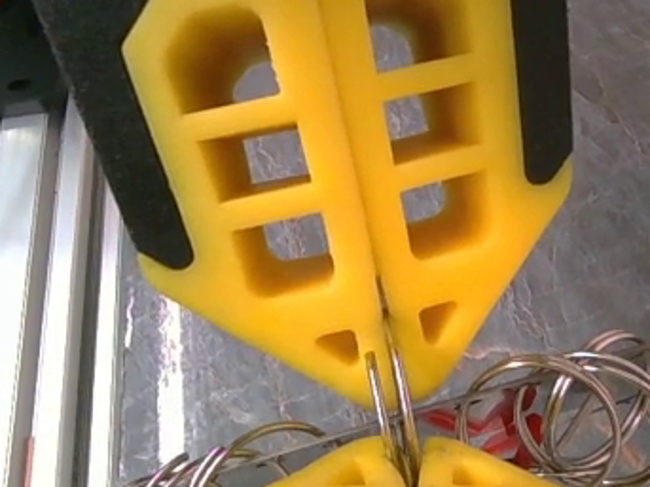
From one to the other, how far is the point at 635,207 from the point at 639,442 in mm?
93

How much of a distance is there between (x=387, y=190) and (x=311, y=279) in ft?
0.050

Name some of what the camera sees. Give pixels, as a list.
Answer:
- red key (531, 427)

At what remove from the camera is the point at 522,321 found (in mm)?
277

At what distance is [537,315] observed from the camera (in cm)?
27.7

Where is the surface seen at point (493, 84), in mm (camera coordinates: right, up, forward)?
(19, 18, 81)

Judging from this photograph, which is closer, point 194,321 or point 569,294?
point 569,294

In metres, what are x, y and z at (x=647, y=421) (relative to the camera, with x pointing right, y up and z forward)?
(0.114, -0.063, 0.254)

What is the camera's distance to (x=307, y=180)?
85 millimetres

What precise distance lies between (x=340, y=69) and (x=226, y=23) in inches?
0.51

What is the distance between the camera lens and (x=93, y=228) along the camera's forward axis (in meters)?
0.325

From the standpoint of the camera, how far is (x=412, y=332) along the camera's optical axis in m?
0.095

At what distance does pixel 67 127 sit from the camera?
1.142ft

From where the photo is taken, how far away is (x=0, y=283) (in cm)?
32.0

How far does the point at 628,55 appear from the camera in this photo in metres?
0.319

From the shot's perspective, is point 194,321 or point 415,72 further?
point 194,321
